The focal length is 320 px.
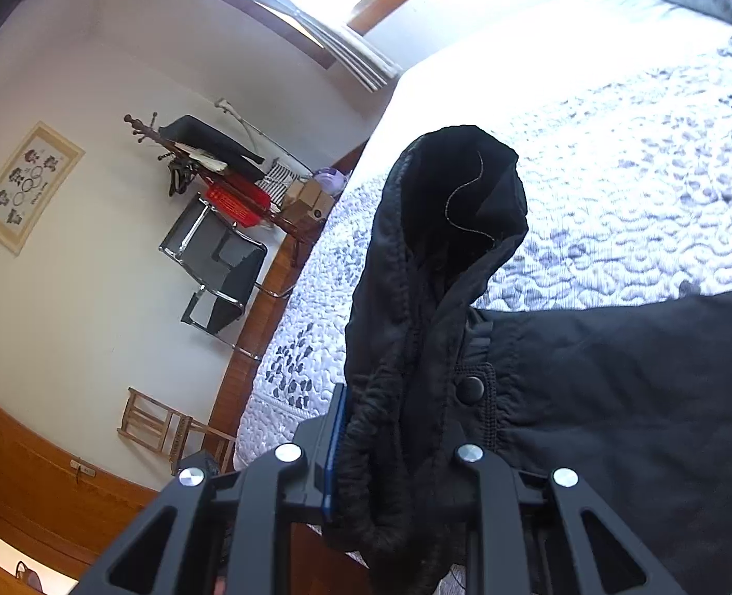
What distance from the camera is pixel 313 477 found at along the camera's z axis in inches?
2.92

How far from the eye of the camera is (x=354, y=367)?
0.113 meters

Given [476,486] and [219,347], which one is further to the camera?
[219,347]

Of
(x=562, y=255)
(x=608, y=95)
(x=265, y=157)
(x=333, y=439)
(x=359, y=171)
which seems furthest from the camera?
(x=265, y=157)

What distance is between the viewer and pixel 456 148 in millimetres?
123

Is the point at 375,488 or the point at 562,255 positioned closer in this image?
the point at 375,488

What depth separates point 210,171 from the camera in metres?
1.877

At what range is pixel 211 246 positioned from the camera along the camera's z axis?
70.82 inches

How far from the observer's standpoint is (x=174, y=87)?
6.219ft

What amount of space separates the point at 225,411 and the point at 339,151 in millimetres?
2283

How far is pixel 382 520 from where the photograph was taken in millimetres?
88

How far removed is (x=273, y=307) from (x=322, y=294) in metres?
1.798

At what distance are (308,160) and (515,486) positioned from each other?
9.679ft

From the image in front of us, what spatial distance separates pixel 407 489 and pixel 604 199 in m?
0.383

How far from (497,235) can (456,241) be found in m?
0.019

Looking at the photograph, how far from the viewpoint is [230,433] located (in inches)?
78.12

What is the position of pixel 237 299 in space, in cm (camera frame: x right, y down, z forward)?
(-75.3, 0.4, 176.4)

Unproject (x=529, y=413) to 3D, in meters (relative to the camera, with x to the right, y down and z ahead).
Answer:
(0.111, 0.078, 0.186)

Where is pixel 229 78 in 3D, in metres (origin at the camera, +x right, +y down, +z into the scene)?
(-1.115, -1.776, 1.952)

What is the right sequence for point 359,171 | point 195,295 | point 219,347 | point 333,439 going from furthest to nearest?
point 219,347 > point 195,295 > point 359,171 > point 333,439

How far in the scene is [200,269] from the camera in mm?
1602

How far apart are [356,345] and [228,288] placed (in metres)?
1.994

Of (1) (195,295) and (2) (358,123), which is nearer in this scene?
(1) (195,295)
